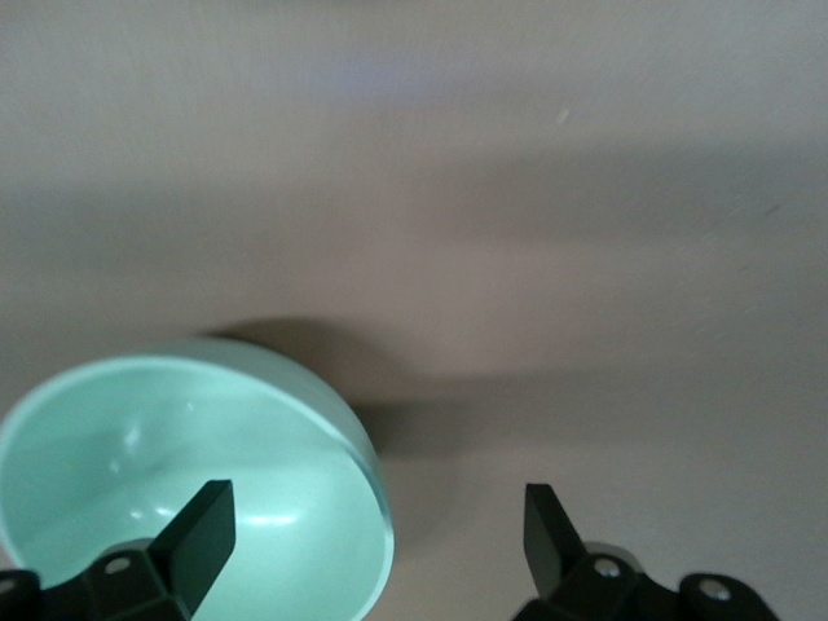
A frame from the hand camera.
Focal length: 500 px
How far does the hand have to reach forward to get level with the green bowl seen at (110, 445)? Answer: 0.04 metres in the pointing direction.
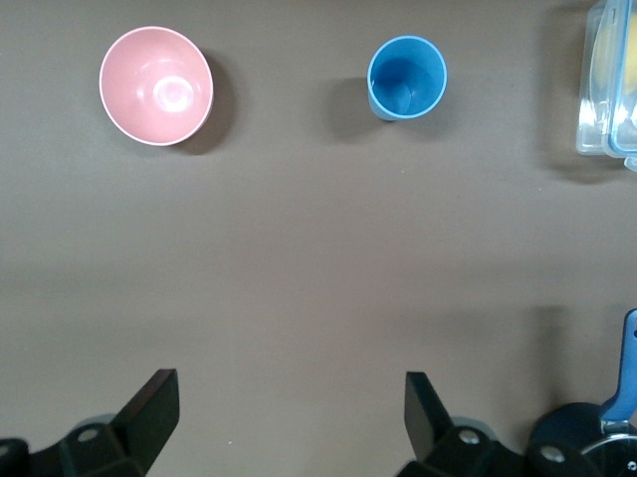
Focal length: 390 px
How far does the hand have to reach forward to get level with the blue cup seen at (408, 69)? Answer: 0.33 metres in the pointing direction.
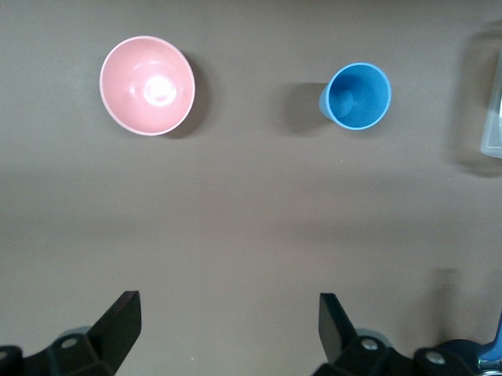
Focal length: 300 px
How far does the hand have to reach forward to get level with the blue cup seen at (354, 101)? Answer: 0.34 metres in the pointing direction.
